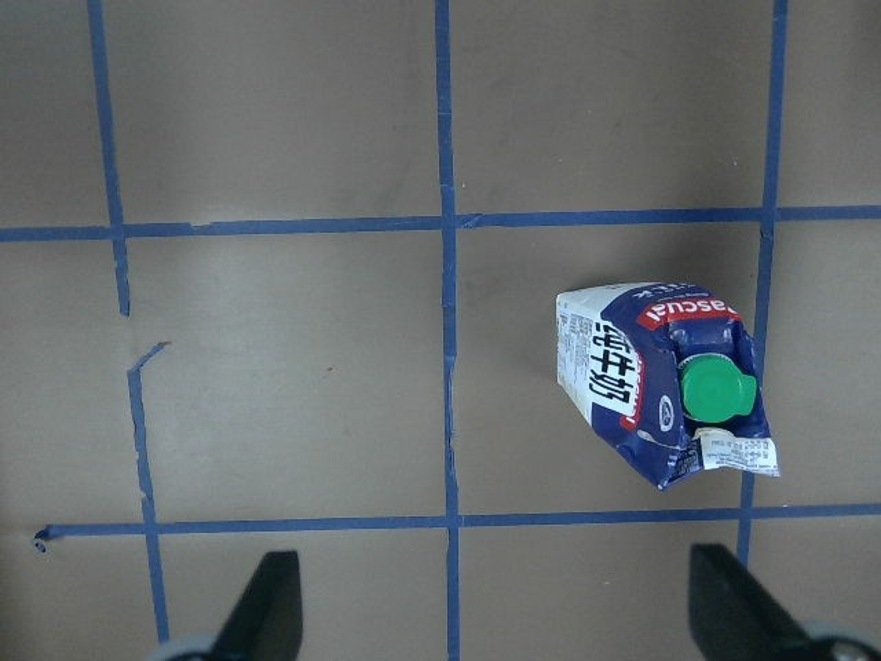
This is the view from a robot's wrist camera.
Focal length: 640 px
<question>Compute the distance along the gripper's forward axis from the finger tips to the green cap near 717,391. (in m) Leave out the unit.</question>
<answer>0.144</answer>
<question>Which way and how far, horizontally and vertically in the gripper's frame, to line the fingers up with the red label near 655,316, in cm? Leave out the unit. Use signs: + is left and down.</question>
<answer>-9.5, -5.1</answer>
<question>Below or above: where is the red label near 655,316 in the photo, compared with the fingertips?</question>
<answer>above</answer>
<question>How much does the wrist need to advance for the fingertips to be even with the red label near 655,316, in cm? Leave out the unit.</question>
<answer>16.8</answer>
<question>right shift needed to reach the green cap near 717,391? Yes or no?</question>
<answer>yes</answer>
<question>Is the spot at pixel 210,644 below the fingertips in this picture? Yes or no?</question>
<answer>yes</answer>
